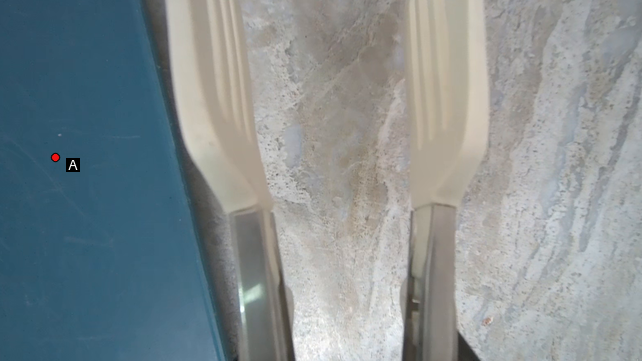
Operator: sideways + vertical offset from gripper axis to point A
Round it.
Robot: left: 0.14 m, up: 0.03 m
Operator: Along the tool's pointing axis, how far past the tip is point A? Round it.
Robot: approx. 0.06 m
